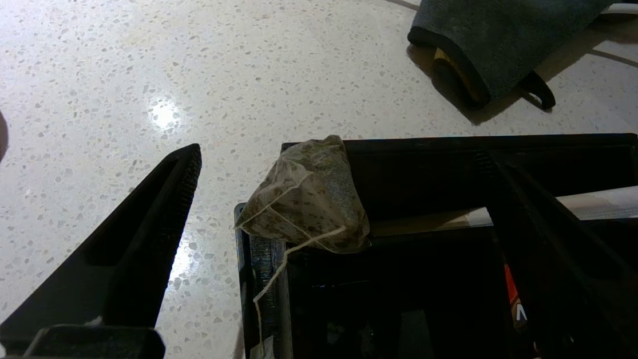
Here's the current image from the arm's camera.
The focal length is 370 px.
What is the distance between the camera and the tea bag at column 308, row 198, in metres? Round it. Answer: Depth: 0.11 metres.
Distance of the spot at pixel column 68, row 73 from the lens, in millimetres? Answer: I'd estimate 236 millimetres.
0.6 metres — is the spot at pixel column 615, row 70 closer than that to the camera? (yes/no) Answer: yes
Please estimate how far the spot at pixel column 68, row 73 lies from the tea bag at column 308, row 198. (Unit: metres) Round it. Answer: Around 0.22 metres.
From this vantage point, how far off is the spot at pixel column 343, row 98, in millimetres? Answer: Somewhere near 262 millimetres.
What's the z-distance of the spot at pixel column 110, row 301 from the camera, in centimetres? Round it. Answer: Depth: 7 centimetres.
